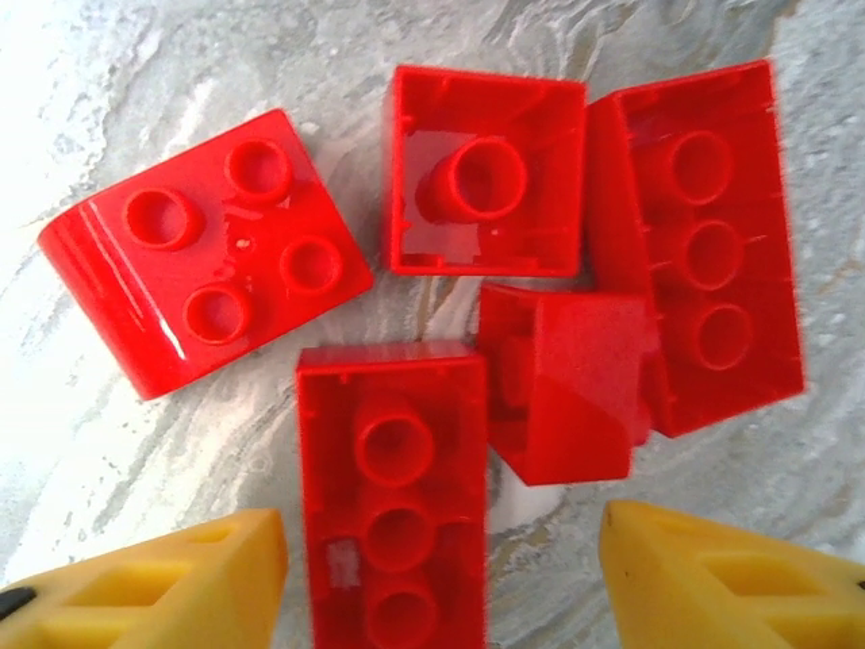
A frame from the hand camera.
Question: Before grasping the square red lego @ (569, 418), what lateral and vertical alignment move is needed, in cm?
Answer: 2.1 centimeters to the right, 2.2 centimeters up

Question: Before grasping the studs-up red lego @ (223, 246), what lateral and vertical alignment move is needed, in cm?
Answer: 3.4 centimeters to the left, 4.8 centimeters up

